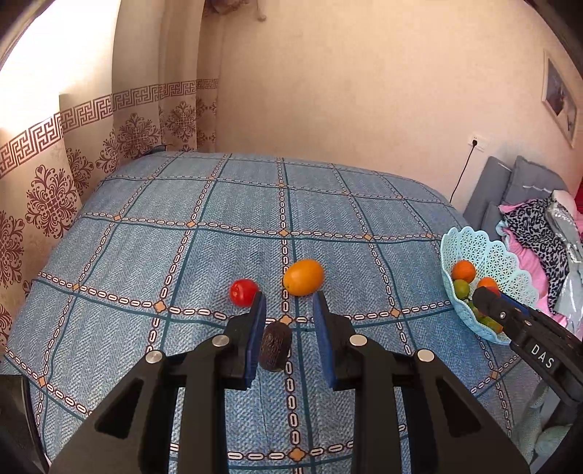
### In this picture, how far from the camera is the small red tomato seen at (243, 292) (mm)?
202

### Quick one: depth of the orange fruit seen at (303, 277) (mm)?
219

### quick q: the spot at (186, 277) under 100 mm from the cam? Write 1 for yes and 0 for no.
0

